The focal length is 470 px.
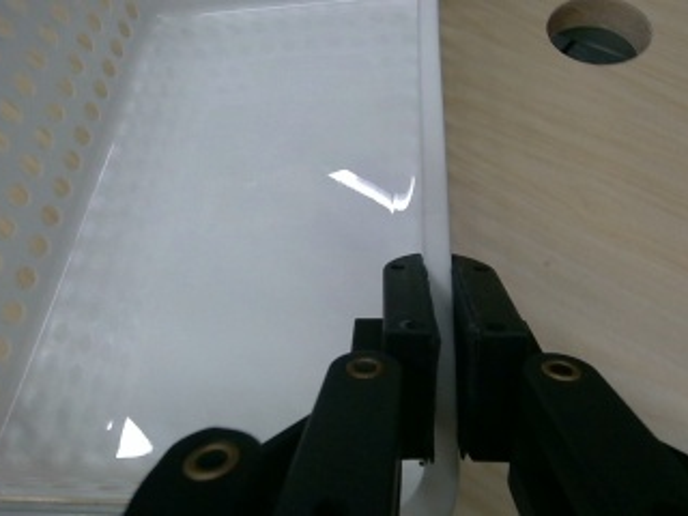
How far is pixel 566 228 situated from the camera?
178mm

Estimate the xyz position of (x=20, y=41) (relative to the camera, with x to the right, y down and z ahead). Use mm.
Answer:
(-133, -90, 207)

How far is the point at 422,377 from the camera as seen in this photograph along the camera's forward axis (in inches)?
2.88

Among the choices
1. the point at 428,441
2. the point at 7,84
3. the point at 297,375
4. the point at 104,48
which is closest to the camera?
the point at 428,441

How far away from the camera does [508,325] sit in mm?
72

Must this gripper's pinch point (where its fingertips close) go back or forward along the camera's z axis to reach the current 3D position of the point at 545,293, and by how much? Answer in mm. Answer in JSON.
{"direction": "forward", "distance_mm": 58}

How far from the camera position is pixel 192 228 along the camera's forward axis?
214 millimetres

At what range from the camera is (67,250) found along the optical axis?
221 mm

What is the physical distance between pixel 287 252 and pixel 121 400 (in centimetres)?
8.4

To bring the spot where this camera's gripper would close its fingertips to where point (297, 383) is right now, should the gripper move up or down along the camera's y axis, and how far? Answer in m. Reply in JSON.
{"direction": "down", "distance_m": 0.040}

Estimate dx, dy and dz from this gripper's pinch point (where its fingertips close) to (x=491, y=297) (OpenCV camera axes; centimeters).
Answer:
(0.7, 0.1, -3.0)

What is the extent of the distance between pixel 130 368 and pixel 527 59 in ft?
0.739

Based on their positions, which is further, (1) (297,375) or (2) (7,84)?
(2) (7,84)

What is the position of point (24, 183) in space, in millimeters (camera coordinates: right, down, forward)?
(-131, -31, 205)

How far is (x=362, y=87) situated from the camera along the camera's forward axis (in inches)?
9.05

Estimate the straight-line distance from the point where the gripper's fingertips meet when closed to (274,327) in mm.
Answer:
90

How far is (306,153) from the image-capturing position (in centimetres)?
21.9

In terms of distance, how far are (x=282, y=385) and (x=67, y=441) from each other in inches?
3.26

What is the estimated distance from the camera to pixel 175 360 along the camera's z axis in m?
0.189

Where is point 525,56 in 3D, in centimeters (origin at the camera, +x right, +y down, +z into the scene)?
(8.9, -9.9, 22.2)

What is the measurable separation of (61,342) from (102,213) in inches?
2.40

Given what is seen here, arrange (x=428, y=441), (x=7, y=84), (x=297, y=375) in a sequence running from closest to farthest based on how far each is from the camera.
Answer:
(x=428, y=441) < (x=297, y=375) < (x=7, y=84)

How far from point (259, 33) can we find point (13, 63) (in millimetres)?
114

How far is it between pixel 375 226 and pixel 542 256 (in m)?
0.068

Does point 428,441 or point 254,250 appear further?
point 254,250

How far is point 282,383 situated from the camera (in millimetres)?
175

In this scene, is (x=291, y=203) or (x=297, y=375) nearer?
(x=297, y=375)
